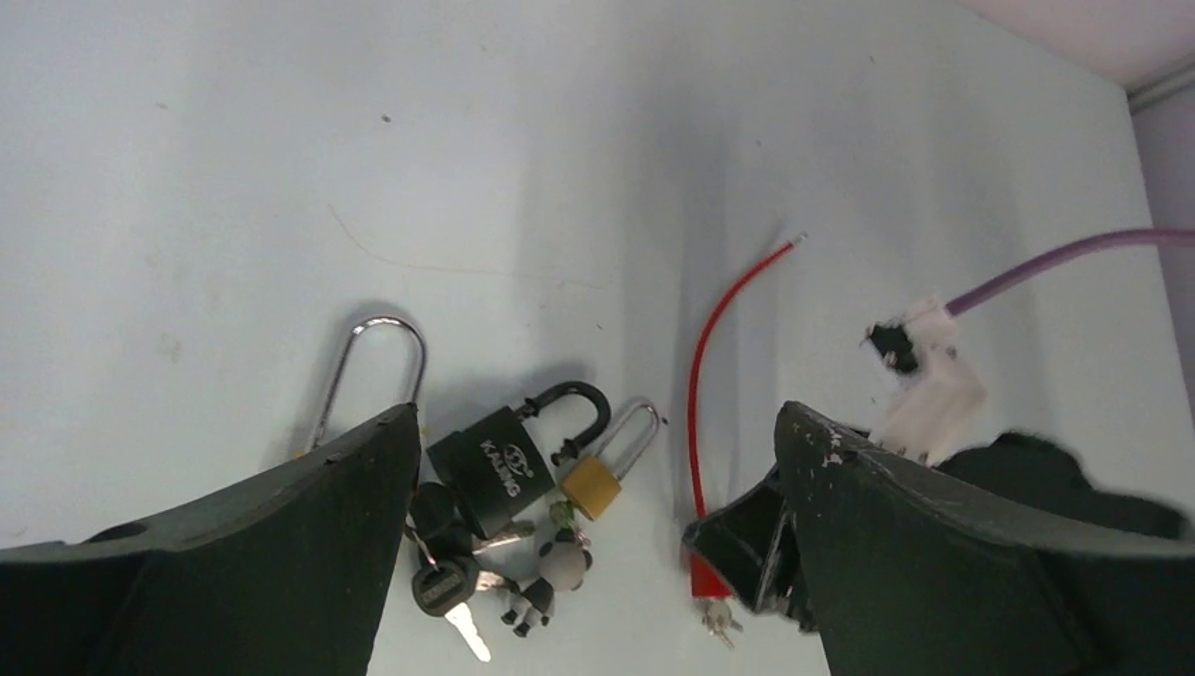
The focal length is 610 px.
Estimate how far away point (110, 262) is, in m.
0.285
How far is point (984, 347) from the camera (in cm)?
53.8
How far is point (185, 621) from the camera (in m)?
0.065
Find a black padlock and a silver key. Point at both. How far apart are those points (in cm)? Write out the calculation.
Black padlock: pixel (486, 461), depth: about 31.1 cm
Silver key: pixel (458, 616), depth: about 31.1 cm
Offset in the image plane: about 8.2 cm
Depth offset = 31.1 - 31.1 = 0.0 cm
Distance = sqrt(offset in the image plane^2 + depth offset^2) = sqrt(8.2^2 + 0.0^2) = 8.2 cm
